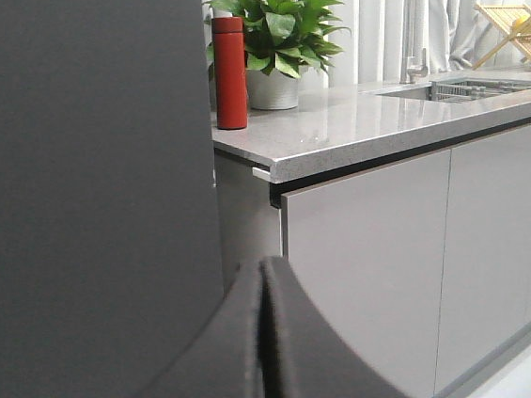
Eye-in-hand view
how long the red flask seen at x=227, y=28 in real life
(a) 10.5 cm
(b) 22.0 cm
b
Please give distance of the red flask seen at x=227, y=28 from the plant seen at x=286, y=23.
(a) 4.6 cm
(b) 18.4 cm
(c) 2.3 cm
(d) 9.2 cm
b
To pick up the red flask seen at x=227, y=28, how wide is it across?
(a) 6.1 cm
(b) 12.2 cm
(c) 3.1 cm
a
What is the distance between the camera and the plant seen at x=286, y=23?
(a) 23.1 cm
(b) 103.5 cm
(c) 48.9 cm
b
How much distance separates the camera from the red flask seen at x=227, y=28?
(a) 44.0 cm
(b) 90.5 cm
b
